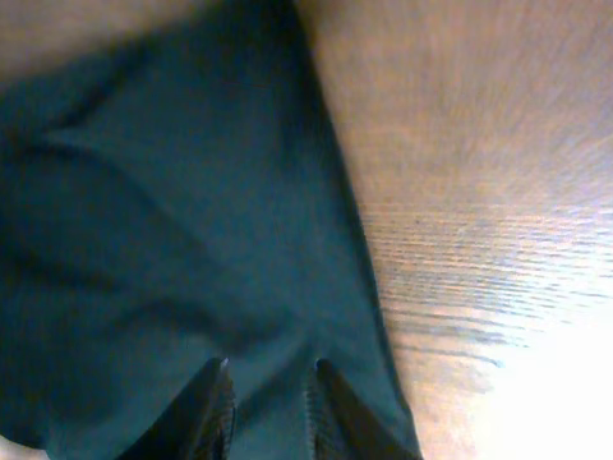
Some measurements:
The vector from the surface at column 125, row 392 to the surface at column 479, row 290 has a length of 10 inches.
Between the surface at column 567, row 306 and the surface at column 125, row 392, the object deeper in the scene is the surface at column 125, row 392.
Judging by eye, the surface at column 535, row 220 is 6 inches from the camera.
Measured from the camera, the surface at column 360, row 212 is 7 inches away.
Out of the surface at column 173, row 226 and the surface at column 354, row 128, the one further from the camera is the surface at column 173, row 226.
In the real scene, the surface at column 567, row 306 and the surface at column 354, row 128 are separated by 4 inches, point to point.
The distance between the lens and the surface at column 479, row 290 is 7 inches.
